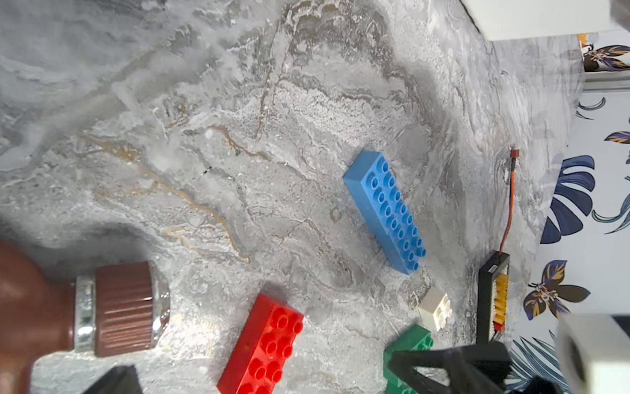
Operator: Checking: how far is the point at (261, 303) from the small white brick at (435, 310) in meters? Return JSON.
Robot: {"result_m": 0.238}
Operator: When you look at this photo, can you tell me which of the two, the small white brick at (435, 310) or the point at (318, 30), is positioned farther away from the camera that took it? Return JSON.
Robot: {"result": "small white brick at (435, 310)"}
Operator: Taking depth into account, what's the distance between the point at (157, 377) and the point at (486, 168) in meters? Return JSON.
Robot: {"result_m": 0.440}
